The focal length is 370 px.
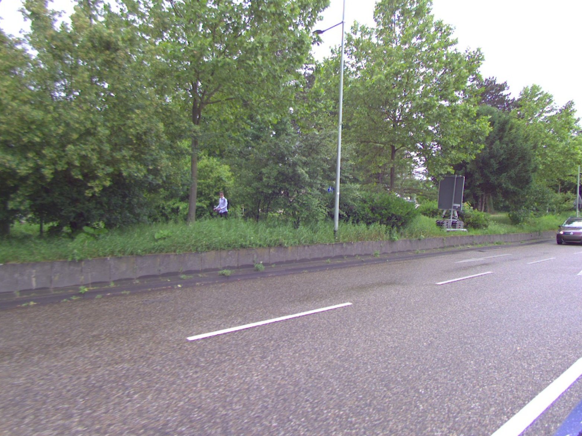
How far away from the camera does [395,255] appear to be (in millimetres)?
13114

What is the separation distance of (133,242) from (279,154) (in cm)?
558

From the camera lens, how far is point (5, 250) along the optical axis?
6772mm

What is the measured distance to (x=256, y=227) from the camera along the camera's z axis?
11.0m

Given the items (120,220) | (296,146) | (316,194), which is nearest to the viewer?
(120,220)

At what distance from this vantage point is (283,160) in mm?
12169

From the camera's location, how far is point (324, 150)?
44.7 ft

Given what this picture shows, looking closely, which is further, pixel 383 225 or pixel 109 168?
pixel 383 225

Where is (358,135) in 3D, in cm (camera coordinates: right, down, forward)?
(301, -349, 1626)

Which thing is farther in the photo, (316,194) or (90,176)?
(316,194)

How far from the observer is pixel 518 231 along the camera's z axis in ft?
71.9

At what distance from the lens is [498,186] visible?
75.4 ft

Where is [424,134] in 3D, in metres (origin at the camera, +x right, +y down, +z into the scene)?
(5.46, -3.30, 14.94)

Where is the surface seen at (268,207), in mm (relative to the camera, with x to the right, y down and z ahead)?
(-767, -357, 12795)

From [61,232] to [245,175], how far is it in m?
5.47

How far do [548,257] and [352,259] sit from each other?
7572 millimetres

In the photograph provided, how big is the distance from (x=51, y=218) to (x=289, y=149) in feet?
21.8

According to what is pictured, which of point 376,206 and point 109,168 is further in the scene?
point 376,206

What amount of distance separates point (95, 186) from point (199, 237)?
257 centimetres

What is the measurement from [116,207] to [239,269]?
327cm

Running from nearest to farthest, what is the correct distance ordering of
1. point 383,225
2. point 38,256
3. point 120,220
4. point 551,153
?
point 38,256 < point 120,220 < point 383,225 < point 551,153

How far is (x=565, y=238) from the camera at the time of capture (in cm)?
2150

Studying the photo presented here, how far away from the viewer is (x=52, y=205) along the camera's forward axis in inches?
313
